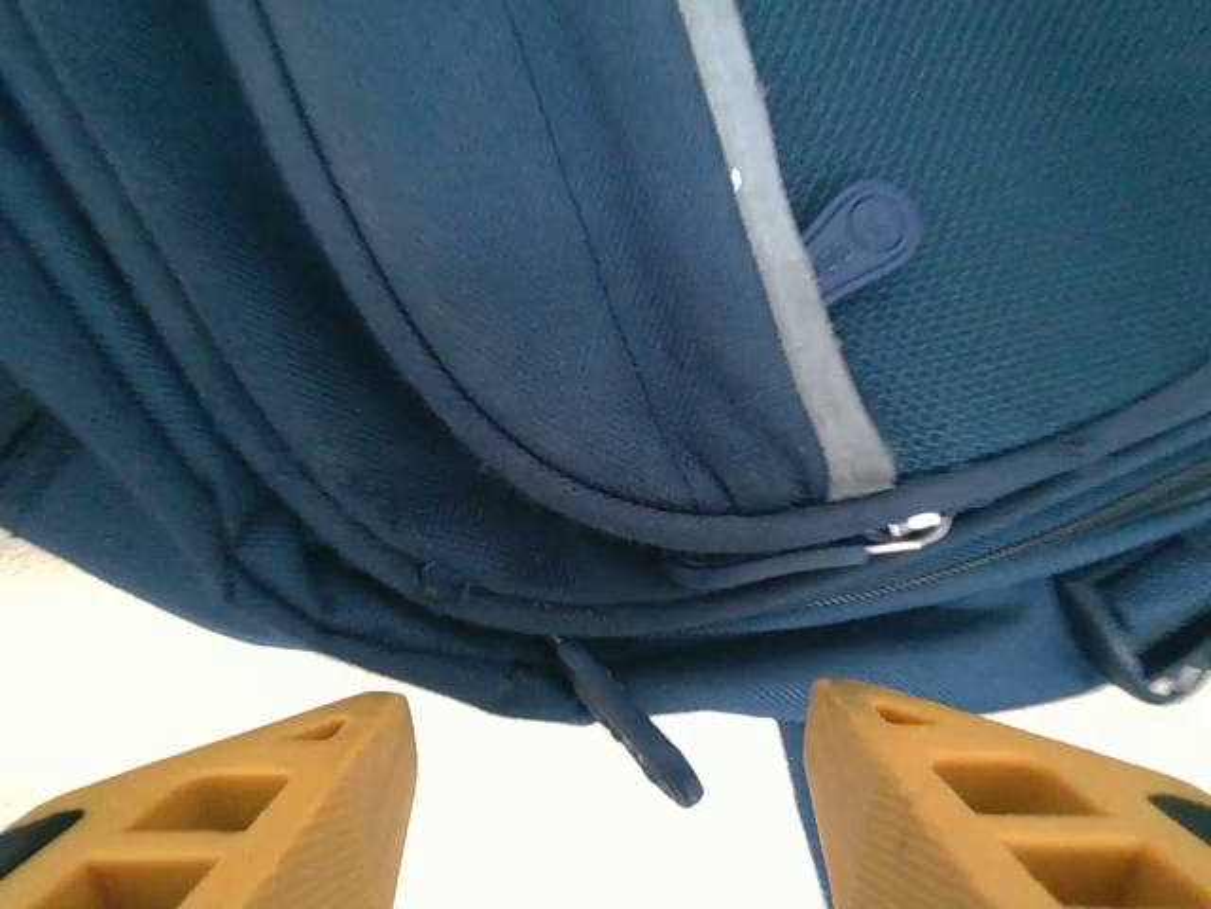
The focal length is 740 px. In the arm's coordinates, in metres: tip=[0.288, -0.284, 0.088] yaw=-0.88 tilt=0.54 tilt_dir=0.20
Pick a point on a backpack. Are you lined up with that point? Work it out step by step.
Backpack: pixel (439, 368)
Spot straight below the gripper: (561, 661)
Offset right in the image ≈ -0.021 m
Offset up in the image ≈ 0.046 m
Image right, in the arm's axes = (cos(yaw), sin(yaw)) = (cos(-0.88), sin(-0.88)) = (0.637, -0.771)
Image up, in the arm's axes = (-sin(yaw), cos(yaw)) = (0.771, 0.637)
Move = offset right × image right + offset up × image up = -0.021 × (0.637, -0.771) + 0.046 × (0.771, 0.637) = (0.022, 0.045) m
Goal = tip + move = (0.288, -0.284) + (0.022, 0.045) = (0.310, -0.239) m
Distance to move = √(0.022² + 0.045²) = 0.050 m
Lined up (within 0.02 m)? 0.050 ≥ 0.02, so no
